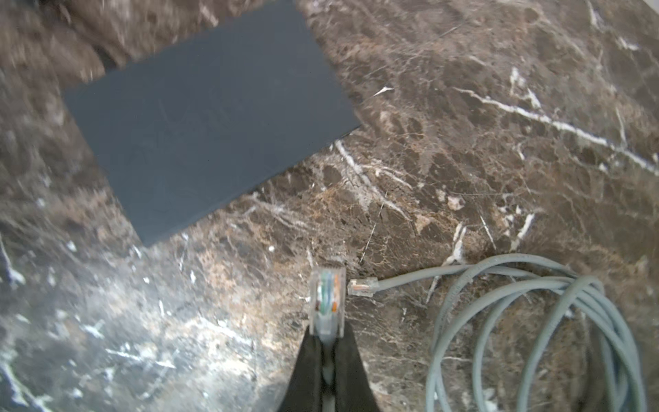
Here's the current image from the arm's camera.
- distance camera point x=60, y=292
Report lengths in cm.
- Roughly 15.1cm.
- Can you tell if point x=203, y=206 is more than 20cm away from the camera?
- Nope.
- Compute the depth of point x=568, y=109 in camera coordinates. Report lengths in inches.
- It's roughly 9.0in from the lens.
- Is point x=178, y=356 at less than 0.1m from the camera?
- Nope.
